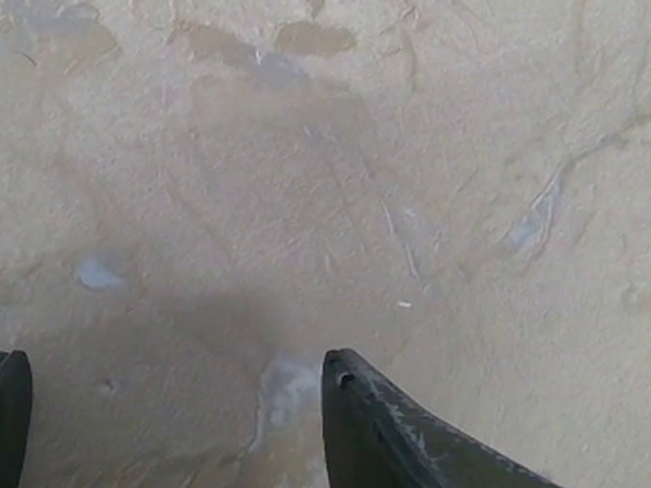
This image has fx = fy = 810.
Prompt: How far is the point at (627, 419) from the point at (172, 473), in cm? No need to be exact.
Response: 10 cm

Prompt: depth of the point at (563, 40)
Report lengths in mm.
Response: 211 mm

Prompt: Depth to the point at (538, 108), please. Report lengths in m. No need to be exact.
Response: 0.20 m

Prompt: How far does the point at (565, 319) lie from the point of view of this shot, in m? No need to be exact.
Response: 0.19 m

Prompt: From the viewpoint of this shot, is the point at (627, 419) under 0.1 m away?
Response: no

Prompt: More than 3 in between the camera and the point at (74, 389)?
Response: yes

